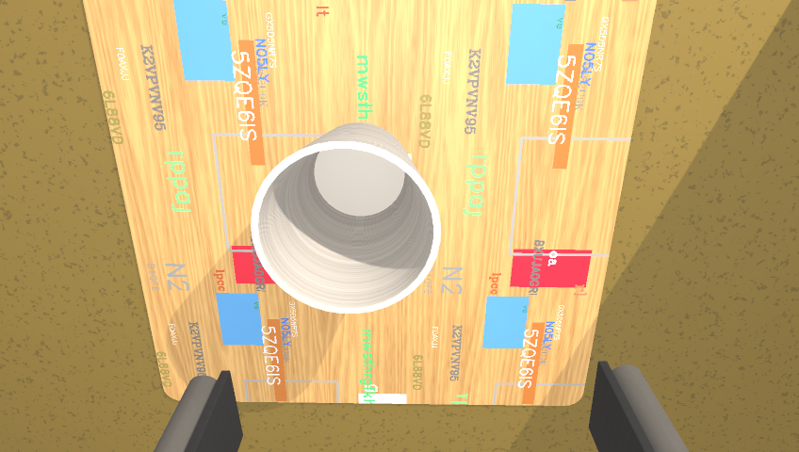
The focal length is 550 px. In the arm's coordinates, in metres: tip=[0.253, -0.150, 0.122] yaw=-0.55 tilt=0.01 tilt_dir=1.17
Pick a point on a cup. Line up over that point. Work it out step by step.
Cup: at (347, 221)
Spot straight below the gripper: (407, 171)
Gap right in the image ≈ -0.033 m
Gap up in the image ≈ -0.030 m
Image right, in the arm's axes = (cos(yaw), sin(yaw)) = (cos(-0.55), sin(-0.55)) = (0.853, -0.523)
Image up, in the arm's axes = (-sin(yaw), cos(yaw)) = (0.523, 0.853)
Move = gap right * image right + gap up * image up = -0.033 * (0.853, -0.523) + (-0.030) * (0.523, 0.853) = (-0.044, -0.008) m
Target = tip + move = (0.253, -0.150) + (-0.044, -0.008) = (0.209, -0.158) m
Distance to move = sqrt((-0.044)^2 + (-0.008)^2) = 0.045 m
Lined up to begin with (within 0.02 m)? 0.045 >= 0.02, so no
